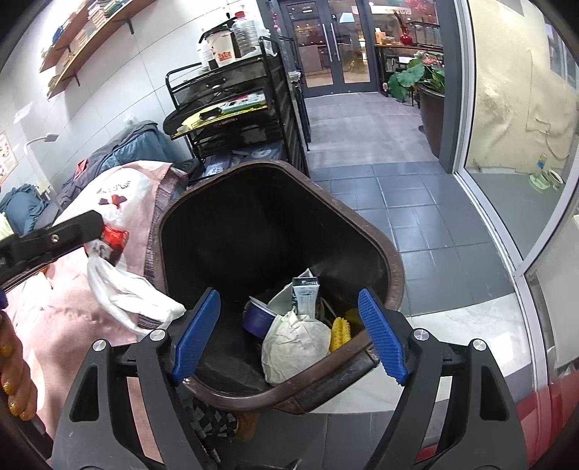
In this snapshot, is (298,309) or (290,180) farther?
(298,309)

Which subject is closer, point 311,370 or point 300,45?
point 311,370

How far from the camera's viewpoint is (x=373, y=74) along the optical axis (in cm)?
301.8

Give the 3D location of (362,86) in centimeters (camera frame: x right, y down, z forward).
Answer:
(130.7, -268.6, 327.1)

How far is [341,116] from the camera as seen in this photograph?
8.194 ft

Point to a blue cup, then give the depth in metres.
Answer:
[257, 313], 0.409 metres

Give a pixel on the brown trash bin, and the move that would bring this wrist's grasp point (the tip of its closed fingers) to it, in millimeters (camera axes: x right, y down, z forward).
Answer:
(392, 268), offset (80, -9, 34)

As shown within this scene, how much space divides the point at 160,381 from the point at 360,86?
442.8cm

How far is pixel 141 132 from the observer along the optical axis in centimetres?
90.4

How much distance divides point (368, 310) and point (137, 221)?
0.326 metres

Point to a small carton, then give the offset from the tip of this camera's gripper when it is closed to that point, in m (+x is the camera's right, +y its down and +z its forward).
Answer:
(305, 295), offset (0.023, 0.065, 0.230)

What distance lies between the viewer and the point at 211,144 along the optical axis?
74.3cm

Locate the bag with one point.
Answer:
(119,288)

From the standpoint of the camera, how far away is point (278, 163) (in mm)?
308

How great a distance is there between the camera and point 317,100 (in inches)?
127.95

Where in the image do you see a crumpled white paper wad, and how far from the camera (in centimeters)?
[297,345], 31.4 centimeters

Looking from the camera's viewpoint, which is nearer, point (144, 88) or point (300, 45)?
point (144, 88)

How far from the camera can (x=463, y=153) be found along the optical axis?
1003mm

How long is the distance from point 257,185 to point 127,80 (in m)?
1.411

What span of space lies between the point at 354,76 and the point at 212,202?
4.200 m

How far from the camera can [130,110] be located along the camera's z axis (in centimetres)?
101.6

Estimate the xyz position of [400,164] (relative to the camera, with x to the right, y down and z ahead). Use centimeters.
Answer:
(76.9, -48.6, 137.1)
